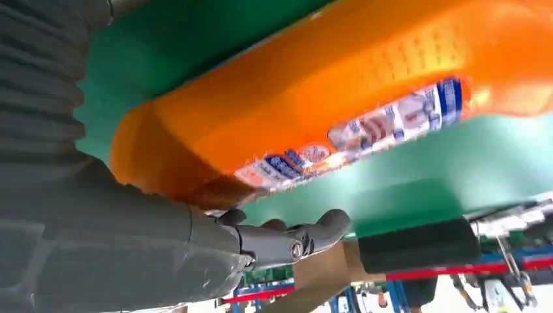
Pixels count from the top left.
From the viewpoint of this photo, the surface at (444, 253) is 61 cm away.
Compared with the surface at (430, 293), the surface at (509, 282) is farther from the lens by 81 cm.
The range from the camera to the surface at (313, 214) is 48 cm.
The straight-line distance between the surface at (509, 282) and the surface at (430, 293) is 161 cm.
